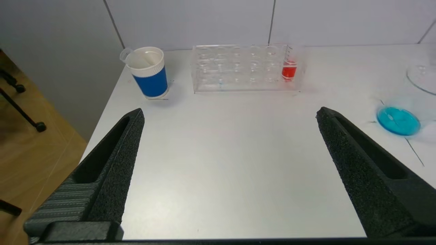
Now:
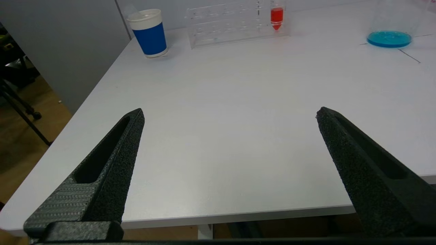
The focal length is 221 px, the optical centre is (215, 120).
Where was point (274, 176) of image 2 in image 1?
out of view
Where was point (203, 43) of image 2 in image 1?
[208, 86]
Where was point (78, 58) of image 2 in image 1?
[68, 63]
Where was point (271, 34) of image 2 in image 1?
[281, 87]
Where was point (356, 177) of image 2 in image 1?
on the gripper
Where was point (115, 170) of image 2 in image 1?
on the gripper
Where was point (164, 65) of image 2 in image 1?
[165, 115]
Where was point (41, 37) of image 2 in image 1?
[25, 39]
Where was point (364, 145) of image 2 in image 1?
on the gripper
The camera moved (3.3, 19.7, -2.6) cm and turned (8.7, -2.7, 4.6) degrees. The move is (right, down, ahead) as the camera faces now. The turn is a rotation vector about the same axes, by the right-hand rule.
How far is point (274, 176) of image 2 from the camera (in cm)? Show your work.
In image 1: out of view, so can't triangulate
Depth by eye ≈ 24.9 cm
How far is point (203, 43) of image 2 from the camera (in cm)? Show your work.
In image 1: (208, 86)
Lens distortion: small
With the camera's turn undone = (208, 86) rotated by (-8.7, 2.7, -4.6) degrees = (217, 120)
Parallax in y = 120 - 43 = 77 px
Pixels from centre = 120 - 120 = 0 px
Depth = (focal length · move down - pixels from centre · move ahead) / parallax = (221 · 19.7 - 0 · (-2.6)) / 77 = (4353.7 - 0) / 77 = 4353.7 / 77 = 56.5 cm
